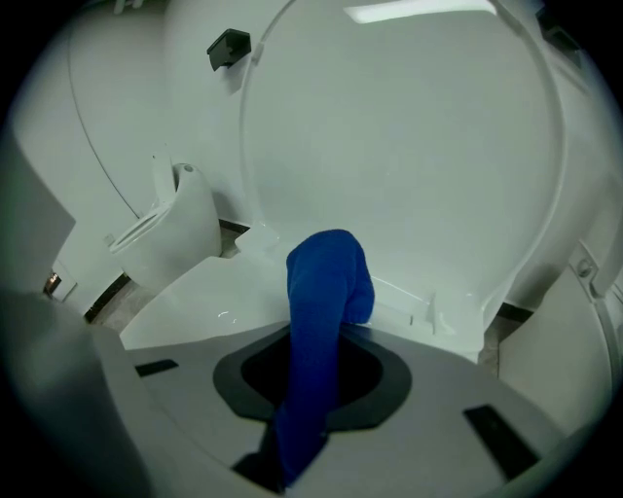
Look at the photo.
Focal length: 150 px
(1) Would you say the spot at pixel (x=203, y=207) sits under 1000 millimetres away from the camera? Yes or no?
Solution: yes
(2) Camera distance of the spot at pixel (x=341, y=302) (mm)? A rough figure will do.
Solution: That's 83 millimetres.
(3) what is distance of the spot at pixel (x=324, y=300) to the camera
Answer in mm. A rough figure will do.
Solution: It's about 79 millimetres away.
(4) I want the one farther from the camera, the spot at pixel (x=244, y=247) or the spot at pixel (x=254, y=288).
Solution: The spot at pixel (x=244, y=247) is deeper.
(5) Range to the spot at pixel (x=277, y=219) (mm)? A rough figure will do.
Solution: That's 203 millimetres.
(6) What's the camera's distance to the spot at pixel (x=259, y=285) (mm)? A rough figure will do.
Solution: About 153 millimetres.
